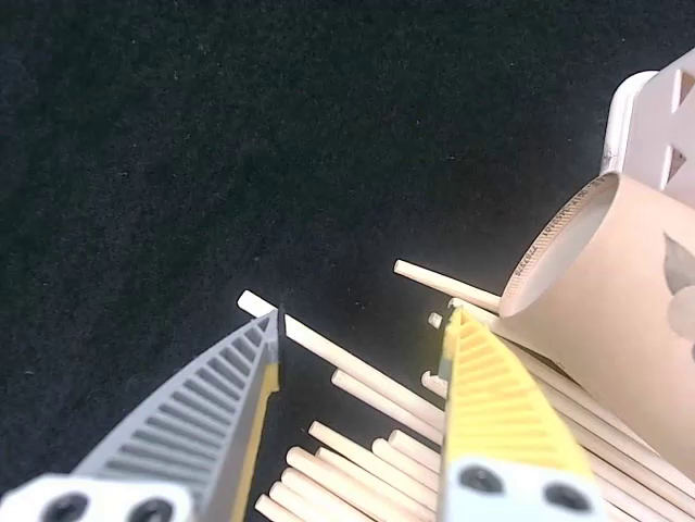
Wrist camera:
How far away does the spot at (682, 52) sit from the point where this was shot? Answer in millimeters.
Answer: The spot at (682, 52) sits about 194 mm away.
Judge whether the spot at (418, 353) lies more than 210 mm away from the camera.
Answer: no
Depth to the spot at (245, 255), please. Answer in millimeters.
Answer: The camera is 164 mm from the spot at (245, 255).
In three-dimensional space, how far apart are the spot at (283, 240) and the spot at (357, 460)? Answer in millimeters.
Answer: That's roughly 75 mm.
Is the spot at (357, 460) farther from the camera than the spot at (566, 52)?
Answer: no
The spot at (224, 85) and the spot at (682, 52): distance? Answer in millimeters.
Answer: 178 mm or so.
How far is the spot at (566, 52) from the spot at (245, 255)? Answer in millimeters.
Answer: Best guess: 142 mm.
